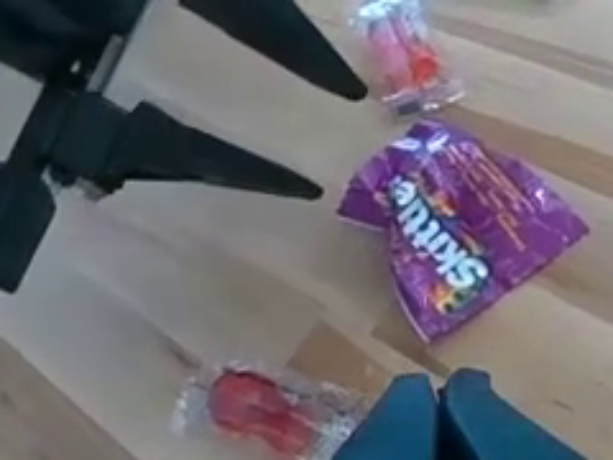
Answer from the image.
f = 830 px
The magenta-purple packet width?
6.3 centimetres

